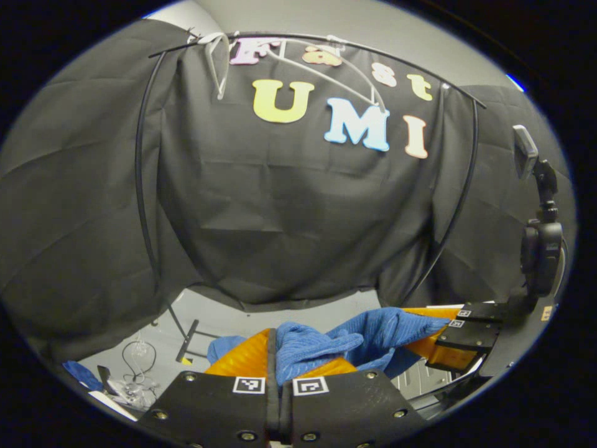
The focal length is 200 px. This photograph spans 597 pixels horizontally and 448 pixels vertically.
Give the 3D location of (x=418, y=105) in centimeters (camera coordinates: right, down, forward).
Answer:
(59.5, -63.8, 65.2)

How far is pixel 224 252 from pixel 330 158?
672 millimetres

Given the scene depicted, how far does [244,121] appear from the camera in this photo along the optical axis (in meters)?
0.670

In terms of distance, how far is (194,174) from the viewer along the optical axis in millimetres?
735

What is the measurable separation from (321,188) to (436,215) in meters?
0.568

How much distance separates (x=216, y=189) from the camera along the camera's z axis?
0.766 meters

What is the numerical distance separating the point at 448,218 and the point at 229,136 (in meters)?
1.049

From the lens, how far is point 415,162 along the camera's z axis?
775mm

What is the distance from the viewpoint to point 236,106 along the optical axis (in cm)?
63.8

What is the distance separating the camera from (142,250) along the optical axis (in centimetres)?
75.1

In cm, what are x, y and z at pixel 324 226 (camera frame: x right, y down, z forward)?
(11.8, 1.1, 87.8)

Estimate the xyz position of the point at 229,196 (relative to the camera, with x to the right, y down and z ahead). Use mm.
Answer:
(-283, -132, 781)

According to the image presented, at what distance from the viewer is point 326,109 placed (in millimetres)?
677

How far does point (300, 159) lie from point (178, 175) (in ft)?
1.735

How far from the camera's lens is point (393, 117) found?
698 mm

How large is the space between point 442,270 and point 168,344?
4.950ft

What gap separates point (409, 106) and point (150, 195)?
4.388ft

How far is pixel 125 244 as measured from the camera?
2.112ft
